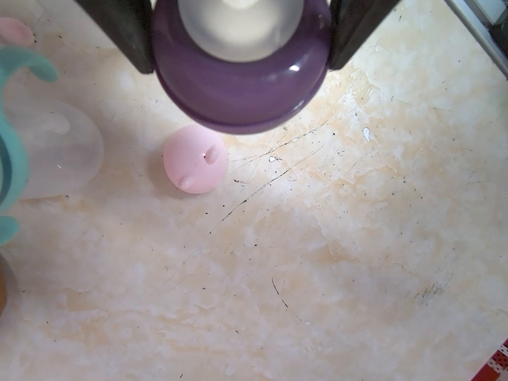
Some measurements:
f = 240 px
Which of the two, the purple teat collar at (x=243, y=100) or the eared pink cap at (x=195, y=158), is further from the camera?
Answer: the eared pink cap
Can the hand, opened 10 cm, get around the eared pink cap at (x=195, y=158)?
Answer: yes
